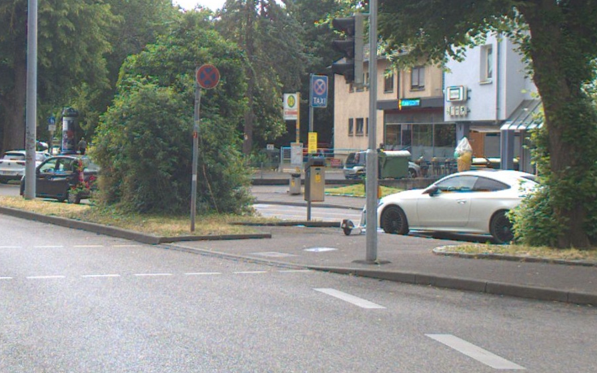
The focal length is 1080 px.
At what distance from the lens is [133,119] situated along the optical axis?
22.1m

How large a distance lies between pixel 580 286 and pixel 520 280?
727 mm

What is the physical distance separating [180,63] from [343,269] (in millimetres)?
9862

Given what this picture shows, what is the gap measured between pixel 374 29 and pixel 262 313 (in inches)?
226

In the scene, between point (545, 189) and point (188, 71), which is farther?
point (188, 71)

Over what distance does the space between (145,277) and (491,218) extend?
10951 millimetres

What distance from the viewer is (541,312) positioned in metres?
11.3

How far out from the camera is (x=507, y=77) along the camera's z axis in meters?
39.5

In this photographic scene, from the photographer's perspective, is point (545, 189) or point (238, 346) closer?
point (238, 346)

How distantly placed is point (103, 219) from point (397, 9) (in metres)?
7.98

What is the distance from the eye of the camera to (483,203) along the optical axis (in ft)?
73.9

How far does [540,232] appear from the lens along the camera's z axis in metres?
16.4

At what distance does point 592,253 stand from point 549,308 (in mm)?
3393

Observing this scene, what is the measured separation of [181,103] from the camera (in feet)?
73.1

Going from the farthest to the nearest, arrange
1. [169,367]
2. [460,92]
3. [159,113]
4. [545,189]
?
[460,92] → [159,113] → [545,189] → [169,367]

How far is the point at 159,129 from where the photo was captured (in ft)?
72.5

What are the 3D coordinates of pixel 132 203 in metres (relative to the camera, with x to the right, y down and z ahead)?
(-3.54, 0.37, 22.85)

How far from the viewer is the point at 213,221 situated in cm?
2101

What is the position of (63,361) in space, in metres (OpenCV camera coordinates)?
(-1.69, 1.21, 7.70)

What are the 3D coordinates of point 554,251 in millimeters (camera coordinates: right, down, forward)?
(3417, 827, 15061)

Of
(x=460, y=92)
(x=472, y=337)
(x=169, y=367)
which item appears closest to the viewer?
(x=169, y=367)

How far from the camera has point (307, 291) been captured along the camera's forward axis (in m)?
12.3
